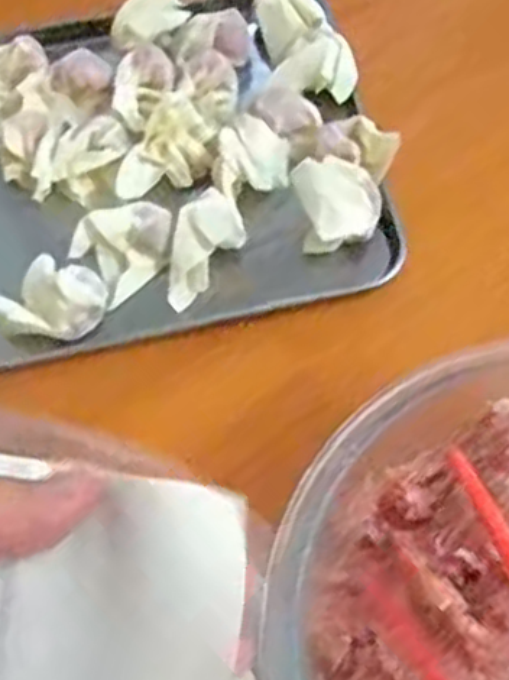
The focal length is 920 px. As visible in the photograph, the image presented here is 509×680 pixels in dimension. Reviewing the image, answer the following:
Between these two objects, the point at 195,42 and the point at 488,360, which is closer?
the point at 488,360

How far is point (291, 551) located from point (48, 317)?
0.14 metres

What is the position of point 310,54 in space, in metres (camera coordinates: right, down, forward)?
(0.023, -0.119, 0.383)

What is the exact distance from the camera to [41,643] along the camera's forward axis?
0.23 metres

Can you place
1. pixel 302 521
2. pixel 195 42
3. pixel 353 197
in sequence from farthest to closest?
pixel 195 42
pixel 353 197
pixel 302 521

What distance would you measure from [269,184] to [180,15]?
9.1 cm

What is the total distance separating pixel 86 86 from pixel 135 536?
0.22 metres

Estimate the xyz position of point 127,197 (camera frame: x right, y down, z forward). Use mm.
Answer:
(-48, -55, 363)

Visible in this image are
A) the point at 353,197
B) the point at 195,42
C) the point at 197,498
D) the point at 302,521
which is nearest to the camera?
the point at 197,498

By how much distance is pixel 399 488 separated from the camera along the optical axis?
0.29m

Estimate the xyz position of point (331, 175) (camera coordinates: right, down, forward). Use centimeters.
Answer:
(2.9, -6.2, 34.8)

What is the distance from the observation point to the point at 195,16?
392 millimetres

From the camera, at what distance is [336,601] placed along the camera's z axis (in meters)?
0.28

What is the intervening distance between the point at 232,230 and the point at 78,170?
6.9 cm

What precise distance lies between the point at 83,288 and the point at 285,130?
10.6cm

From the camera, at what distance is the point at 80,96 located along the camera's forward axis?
15.29 inches

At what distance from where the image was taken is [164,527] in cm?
22.9

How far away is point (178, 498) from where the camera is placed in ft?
0.75

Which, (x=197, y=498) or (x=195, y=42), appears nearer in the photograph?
(x=197, y=498)

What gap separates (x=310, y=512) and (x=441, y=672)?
0.180 feet

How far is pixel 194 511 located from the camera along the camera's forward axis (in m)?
0.23

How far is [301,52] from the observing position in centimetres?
38.5
